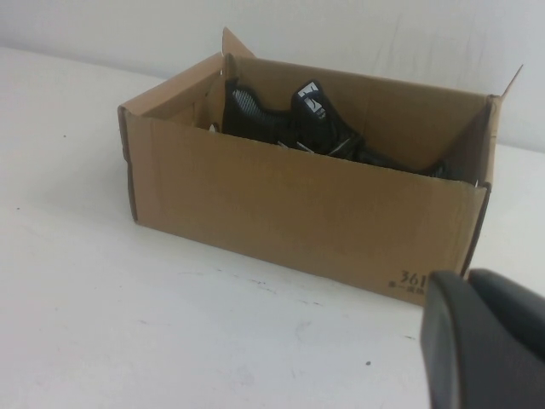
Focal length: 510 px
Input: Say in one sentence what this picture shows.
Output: An open brown cardboard box holding dark shoe-like items sits on a scuffed white surface, with part of a dark gripper visible at the lower right.
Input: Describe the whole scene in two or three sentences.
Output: A brown cardboard box with its top open stands on a white surface marked with small specks and scuffs. Inside it are black items that look like shoes, one of them with a white marking. A dark, blurry part of the gripper comes into view at the lower right.
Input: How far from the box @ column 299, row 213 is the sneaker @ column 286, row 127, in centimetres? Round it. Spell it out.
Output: fifteen centimetres
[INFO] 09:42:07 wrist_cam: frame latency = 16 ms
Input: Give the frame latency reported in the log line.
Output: 16 ms
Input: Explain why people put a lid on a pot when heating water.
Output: A lid keeps heat and steam in, so the water boils sooner and uses less energy.
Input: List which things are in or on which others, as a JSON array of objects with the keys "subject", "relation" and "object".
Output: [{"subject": "black shoe-like items", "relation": "in", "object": "cardboard box"}, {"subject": "cardboard box", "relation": "on", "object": "white surface"}]
